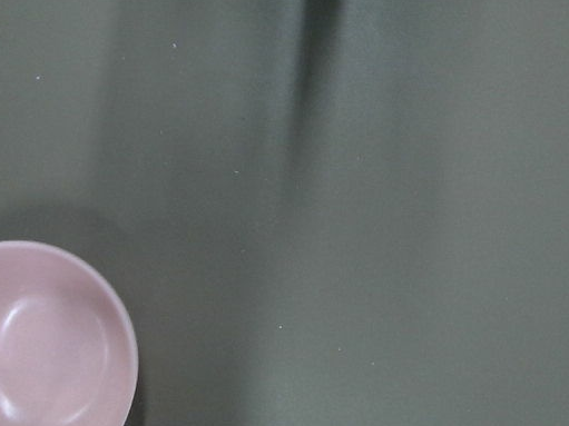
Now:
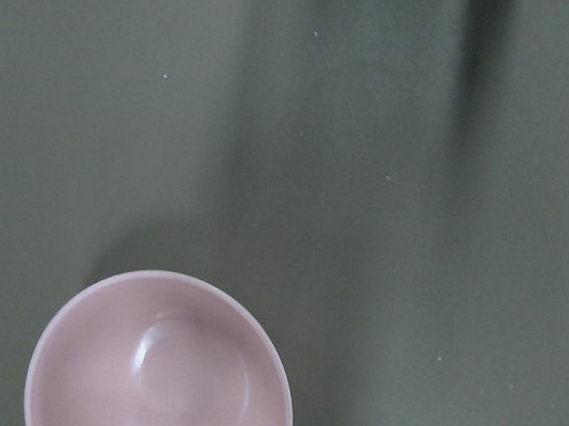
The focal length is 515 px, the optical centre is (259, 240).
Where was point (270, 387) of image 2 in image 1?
[119, 348]
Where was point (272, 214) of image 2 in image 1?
[134, 199]
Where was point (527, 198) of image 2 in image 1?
[348, 191]
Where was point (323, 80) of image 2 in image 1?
[182, 84]
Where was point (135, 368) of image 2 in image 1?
[1, 335]
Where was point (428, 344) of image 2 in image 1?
[265, 313]
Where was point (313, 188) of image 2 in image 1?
[171, 177]
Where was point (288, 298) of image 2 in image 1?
[147, 274]
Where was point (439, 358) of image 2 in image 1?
[275, 326]
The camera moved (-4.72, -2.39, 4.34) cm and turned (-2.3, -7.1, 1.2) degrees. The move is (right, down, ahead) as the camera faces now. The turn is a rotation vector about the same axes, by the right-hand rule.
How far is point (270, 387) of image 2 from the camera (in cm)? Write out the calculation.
Match in image 1: (119, 348)
Lens distortion: small
Corrected for the turn = (119, 348) rotated by (2.3, 7.1, -1.2) degrees = (188, 326)
Shift in x = 188 - 270 = -82 px
Pixels from centre = 188 - 259 = -71 px
Depth = (focal length * move right - pixels from centre * move ahead) / shift = (515 * (-4.72) - (-71) * 4.34) / (-82) = (-2430.8 - (-308.14)) / (-82) = -2122.66 / (-82) = 25.9 cm
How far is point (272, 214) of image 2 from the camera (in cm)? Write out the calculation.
Match in image 1: (134, 199)
Lens distortion: small
Corrected for the turn = (134, 199) rotated by (2.3, 7.1, -1.2) degrees = (199, 181)
Shift in x = 199 - 272 = -73 px
Pixels from centre = 199 - 259 = -60 px
Depth = (focal length * move right - pixels from centre * move ahead) / shift = (515 * (-4.72) - (-60) * 4.34) / (-73) = (-2430.8 - (-260.4)) / (-73) = -2170.4 / (-73) = 29.7 cm
